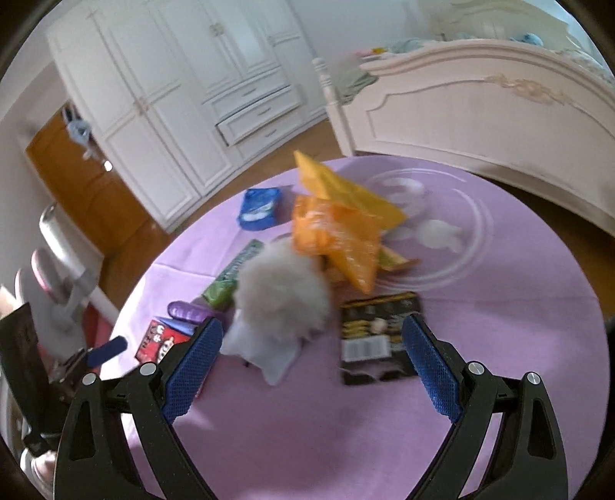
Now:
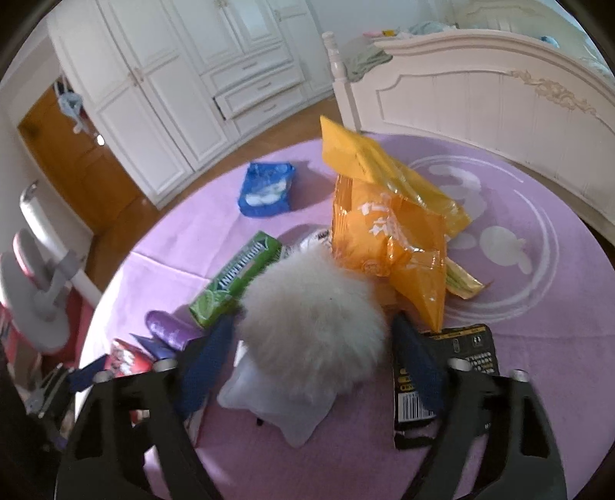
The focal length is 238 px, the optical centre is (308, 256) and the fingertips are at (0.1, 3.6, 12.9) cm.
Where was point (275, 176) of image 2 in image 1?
[267, 198]
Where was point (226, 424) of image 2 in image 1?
[224, 370]
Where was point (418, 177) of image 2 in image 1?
[364, 190]
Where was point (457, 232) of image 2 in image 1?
[392, 227]
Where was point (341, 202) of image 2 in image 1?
[300, 213]
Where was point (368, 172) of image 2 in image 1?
[322, 191]
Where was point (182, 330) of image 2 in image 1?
[196, 309]
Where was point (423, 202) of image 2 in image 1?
[365, 207]
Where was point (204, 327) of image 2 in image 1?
[213, 305]
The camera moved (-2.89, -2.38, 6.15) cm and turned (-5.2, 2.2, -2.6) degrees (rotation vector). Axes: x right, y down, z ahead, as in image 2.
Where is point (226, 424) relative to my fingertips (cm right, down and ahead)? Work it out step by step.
Match in image 1: (224, 370)
Lens distortion: too large to triangulate
Depth ≈ 11.4 cm
Right of the camera ≈ -5.1 cm
Down from the camera ≈ 10.4 cm
From the fingertips = (right, down, depth) − fingertips = (-5.1, 10.4, 11.4) − (0.1, 3.6, 12.9) = (-5.2, 6.8, -1.5) cm
If I closed now, would that point be between the fingertips? no
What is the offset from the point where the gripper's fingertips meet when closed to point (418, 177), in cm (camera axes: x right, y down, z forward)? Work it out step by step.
Match in image 1: (364, 190)
Lens distortion: too large to triangulate
Depth ≈ 14.1 cm
Right of the camera ≈ 7.3 cm
Down from the camera ≈ -5.3 cm
From the fingertips = (right, down, depth) − fingertips = (7.3, -5.3, 14.1) − (0.1, 3.6, 12.9) = (7.2, -8.9, 1.2) cm
If I closed now, would that point be between the fingertips? no
